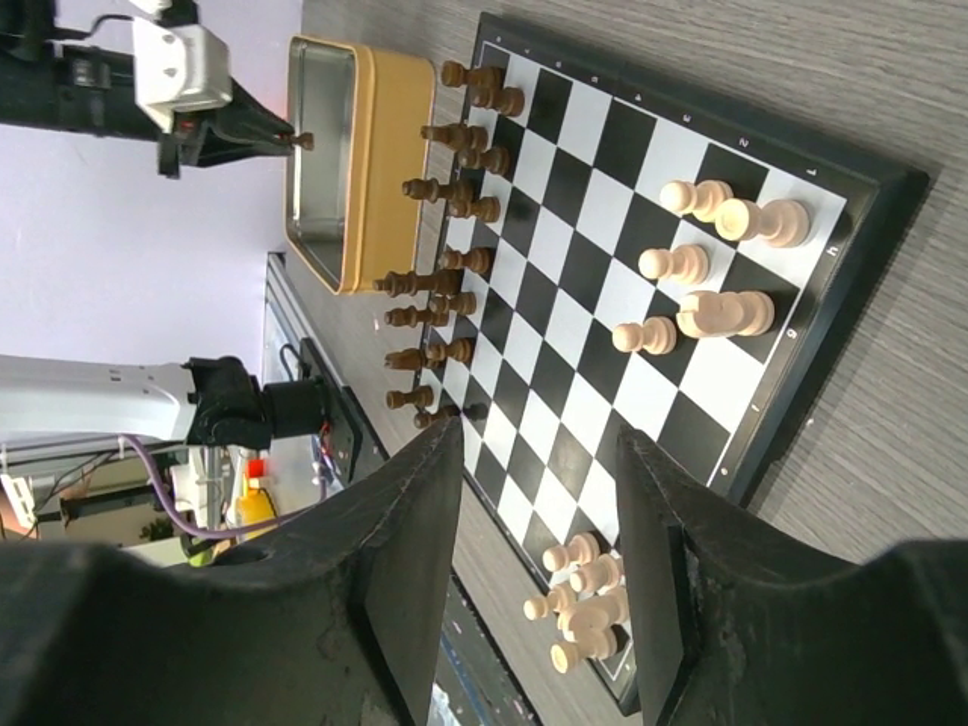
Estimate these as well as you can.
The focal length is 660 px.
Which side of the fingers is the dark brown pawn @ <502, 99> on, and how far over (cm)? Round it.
Left by 2 cm.
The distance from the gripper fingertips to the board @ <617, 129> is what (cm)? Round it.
Around 20 cm.
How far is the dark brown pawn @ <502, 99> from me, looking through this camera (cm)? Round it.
Around 35 cm.
